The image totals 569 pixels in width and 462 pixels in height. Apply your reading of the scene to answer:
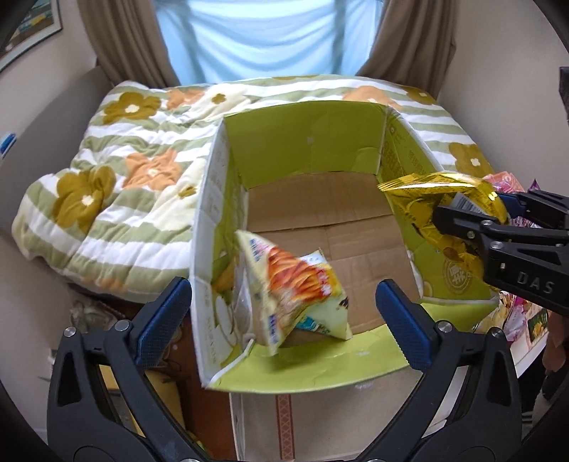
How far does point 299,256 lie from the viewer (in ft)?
0.929

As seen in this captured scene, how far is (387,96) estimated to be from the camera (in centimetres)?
87.2

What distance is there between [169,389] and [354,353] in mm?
922

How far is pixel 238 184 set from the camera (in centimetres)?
30.5

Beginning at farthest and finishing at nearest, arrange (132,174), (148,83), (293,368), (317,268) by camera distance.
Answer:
(148,83)
(132,174)
(317,268)
(293,368)

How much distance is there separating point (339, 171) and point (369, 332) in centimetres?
25.8

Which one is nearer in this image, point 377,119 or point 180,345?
point 377,119

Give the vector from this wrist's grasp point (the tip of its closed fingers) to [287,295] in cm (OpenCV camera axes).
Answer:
(0.3, 2.6, 3.8)

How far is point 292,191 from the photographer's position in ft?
1.104

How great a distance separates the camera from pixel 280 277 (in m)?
0.178

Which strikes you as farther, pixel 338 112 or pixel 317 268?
pixel 338 112

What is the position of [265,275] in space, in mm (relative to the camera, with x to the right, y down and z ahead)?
(-15, 47, 180)

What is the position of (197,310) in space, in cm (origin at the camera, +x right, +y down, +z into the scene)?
(-6.1, 6.4, 13.7)

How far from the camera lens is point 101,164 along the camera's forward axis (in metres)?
0.576

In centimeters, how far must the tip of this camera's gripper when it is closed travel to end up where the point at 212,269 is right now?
7.7

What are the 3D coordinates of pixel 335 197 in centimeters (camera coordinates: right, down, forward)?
(8.0, -3.4, 33.1)

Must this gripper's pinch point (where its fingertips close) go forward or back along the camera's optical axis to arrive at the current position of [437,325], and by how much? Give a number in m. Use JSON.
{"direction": "back", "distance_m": 0.068}

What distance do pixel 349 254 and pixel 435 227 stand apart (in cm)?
15.5

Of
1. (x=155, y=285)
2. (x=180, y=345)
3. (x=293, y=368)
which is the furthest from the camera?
(x=180, y=345)

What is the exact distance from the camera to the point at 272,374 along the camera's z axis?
138 millimetres

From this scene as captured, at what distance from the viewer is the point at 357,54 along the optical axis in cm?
108.2

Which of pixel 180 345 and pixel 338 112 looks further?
pixel 180 345

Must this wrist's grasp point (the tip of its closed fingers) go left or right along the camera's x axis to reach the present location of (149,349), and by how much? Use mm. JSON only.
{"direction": "left", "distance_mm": 52}

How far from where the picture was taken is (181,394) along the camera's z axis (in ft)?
2.250

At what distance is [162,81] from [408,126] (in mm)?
1400

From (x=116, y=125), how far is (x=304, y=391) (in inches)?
40.76

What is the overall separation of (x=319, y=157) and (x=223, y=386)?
0.326 m
